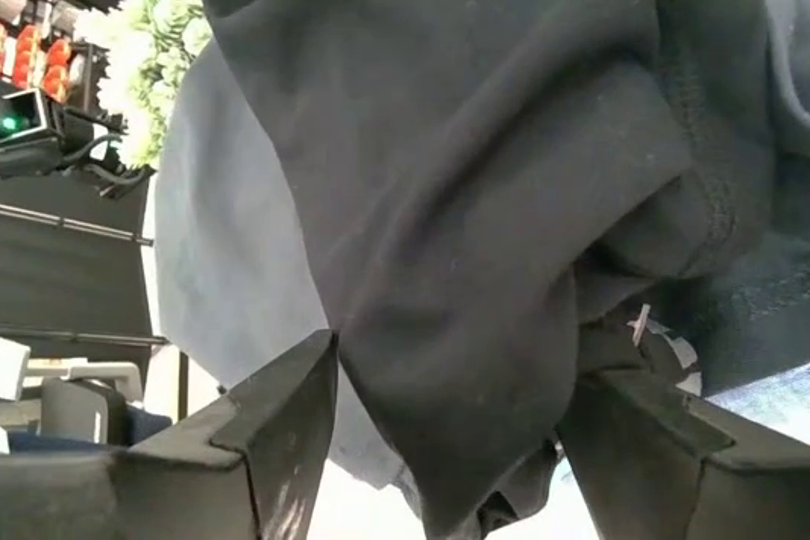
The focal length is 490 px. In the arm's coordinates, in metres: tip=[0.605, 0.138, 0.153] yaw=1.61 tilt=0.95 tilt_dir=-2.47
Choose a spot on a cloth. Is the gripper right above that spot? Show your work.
Cloth: at (436, 390)
Spot straight below the gripper: (441, 352)
Gap right in the image: about 0.008 m
Gap up in the image: about -0.009 m
Image right, in the arm's axes = (cos(yaw), sin(yaw)) = (cos(1.61), sin(1.61)) = (-0.039, 0.999)
Image up, in the arm's axes = (-sin(yaw), cos(yaw)) = (-0.999, -0.039)
Move = gap right * image right + gap up * image up = 0.008 * (-0.039, 0.999) + (-0.009) * (-0.999, -0.039) = (0.009, 0.008) m
New position = tip + move = (0.605, 0.138) + (0.009, 0.008) = (0.614, 0.146) m
Distance to move = sqrt(0.009^2 + 0.008^2) = 0.012 m
Lined up (within 0.02 m)? 0.012 < 0.02, so yes
